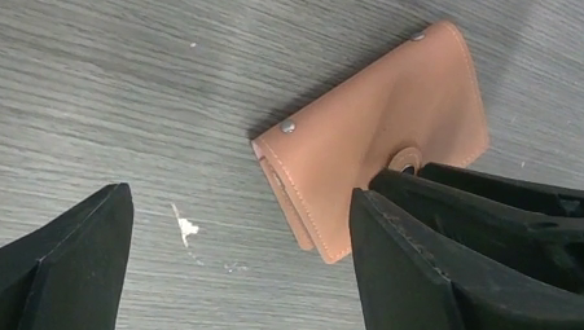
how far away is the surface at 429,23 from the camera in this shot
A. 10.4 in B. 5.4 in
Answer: A
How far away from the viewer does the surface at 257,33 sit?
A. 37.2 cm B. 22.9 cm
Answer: B
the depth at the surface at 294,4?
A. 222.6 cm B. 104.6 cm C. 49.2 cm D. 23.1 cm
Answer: D
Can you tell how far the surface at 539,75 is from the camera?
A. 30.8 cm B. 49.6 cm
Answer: A
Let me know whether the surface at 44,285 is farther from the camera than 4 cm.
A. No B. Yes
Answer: B
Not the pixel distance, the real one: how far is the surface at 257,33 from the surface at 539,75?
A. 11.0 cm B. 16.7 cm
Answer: B
